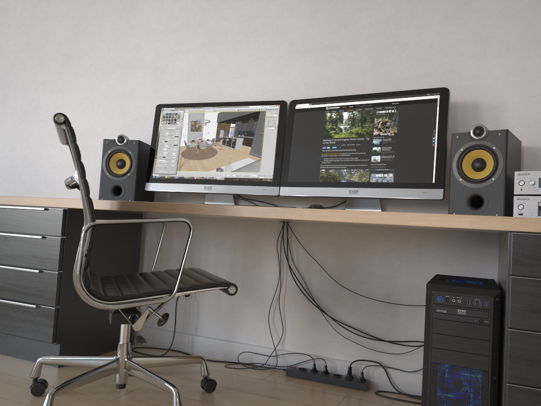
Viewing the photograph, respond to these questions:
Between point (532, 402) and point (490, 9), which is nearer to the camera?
point (532, 402)

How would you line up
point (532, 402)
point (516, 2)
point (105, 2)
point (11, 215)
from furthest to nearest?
1. point (105, 2)
2. point (11, 215)
3. point (516, 2)
4. point (532, 402)

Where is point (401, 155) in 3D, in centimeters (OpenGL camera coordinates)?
(54, 19, -193)

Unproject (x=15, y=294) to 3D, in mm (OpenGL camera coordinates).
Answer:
(-1172, -418, -2150)

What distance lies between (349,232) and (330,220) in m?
0.60

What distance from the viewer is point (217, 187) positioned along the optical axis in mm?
2260

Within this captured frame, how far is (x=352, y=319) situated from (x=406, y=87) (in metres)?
1.07

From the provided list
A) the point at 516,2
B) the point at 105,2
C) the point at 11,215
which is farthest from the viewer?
the point at 105,2

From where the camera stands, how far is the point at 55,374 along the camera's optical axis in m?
1.98

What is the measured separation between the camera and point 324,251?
2.20 metres

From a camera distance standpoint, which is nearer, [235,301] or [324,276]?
[324,276]

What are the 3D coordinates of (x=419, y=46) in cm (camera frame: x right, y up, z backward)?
(67, 70, -210)

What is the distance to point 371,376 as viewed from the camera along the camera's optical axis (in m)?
2.06

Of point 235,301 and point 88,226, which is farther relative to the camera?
point 235,301

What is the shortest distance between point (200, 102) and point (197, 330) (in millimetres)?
1213

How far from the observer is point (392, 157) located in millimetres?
1942

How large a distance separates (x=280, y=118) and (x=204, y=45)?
697 millimetres

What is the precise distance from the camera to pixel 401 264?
81.1 inches

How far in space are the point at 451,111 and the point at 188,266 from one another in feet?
4.91

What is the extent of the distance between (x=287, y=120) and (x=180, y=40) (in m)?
0.87

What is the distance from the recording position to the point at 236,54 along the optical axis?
2469 millimetres

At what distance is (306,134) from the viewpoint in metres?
2.15

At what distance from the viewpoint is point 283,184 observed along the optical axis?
216 centimetres
